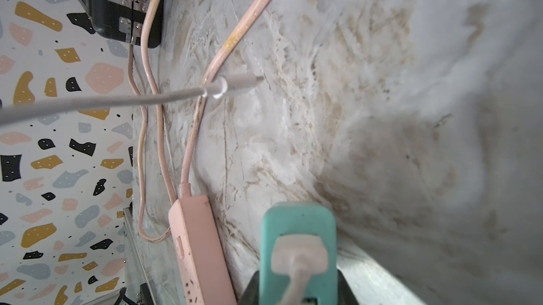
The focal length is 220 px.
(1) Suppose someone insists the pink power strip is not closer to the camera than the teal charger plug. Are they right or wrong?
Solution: Right
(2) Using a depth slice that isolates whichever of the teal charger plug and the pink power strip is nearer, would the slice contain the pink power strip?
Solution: No
